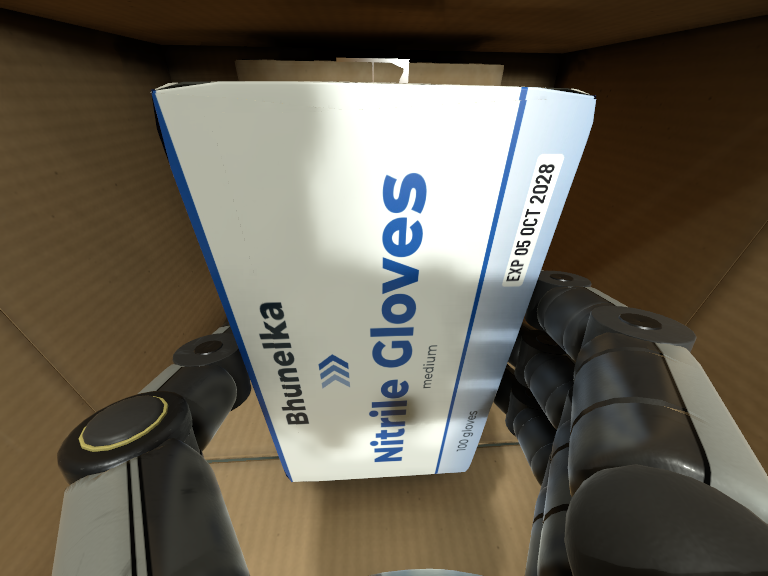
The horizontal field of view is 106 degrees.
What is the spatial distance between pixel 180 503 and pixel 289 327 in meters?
0.06

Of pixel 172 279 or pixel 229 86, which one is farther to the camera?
pixel 172 279

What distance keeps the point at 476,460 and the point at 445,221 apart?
212mm

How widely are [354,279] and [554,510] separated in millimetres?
84

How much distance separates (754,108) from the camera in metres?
0.14

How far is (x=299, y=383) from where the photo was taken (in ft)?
0.44

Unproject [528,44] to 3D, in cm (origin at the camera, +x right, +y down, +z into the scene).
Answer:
(11.2, -18.9, 22.5)

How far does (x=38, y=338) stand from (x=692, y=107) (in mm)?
390

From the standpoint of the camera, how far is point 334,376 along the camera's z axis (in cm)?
13.3

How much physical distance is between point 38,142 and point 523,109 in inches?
9.54

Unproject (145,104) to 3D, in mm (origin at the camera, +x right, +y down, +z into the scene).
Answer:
(-194, -150, 237)

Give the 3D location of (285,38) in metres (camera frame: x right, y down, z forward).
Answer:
(-0.072, -0.181, 0.211)

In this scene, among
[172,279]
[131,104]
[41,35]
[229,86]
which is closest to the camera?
[229,86]

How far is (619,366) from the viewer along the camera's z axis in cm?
6.4

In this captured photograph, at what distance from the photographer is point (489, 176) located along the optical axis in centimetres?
8.7

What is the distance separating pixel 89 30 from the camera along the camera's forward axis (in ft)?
0.62

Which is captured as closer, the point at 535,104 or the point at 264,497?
the point at 535,104

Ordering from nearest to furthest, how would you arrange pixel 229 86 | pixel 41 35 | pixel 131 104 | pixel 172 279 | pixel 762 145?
pixel 229 86 → pixel 762 145 → pixel 41 35 → pixel 131 104 → pixel 172 279

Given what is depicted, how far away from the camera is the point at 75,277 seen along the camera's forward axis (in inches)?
6.97

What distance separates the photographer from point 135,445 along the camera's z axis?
0.249 ft

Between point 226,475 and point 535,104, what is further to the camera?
point 226,475

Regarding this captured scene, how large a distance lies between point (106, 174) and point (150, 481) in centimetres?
22.7

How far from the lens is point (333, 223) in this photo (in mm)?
92
